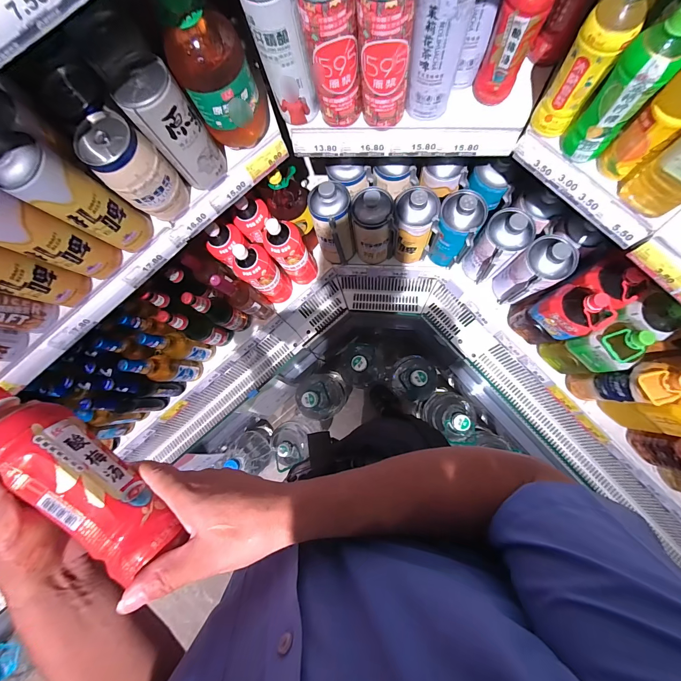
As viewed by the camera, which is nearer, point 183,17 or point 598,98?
point 183,17

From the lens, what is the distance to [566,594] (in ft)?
0.629

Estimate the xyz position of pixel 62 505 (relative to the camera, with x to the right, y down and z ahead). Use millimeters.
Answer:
(-216, 128, 245)

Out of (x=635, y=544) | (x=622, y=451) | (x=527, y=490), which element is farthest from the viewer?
(x=622, y=451)

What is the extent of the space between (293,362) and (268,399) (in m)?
0.143

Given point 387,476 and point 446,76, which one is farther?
point 446,76

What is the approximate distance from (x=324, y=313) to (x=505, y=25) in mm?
771

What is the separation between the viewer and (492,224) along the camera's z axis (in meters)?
0.737

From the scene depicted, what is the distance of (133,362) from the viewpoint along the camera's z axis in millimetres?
765

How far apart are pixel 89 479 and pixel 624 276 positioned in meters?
0.907

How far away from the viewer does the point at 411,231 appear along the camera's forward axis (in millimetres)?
778

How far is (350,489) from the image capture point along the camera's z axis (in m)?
0.274

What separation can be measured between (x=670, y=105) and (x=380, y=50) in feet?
1.277

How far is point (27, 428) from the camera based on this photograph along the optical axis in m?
0.248

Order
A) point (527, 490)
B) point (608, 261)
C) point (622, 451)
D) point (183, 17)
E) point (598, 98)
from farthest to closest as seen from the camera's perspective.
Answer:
point (622, 451) → point (608, 261) → point (598, 98) → point (183, 17) → point (527, 490)

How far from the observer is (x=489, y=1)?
44.6 cm

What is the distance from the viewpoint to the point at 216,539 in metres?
0.241

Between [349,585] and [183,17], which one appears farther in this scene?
[183,17]

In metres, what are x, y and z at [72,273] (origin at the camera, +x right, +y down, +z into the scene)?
(-0.477, -0.118, 0.561)

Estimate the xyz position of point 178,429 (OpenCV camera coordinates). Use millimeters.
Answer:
(-539, 295, 1050)

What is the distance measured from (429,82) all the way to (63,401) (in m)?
1.077

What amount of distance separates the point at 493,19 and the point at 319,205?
1.432ft

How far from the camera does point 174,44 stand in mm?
447
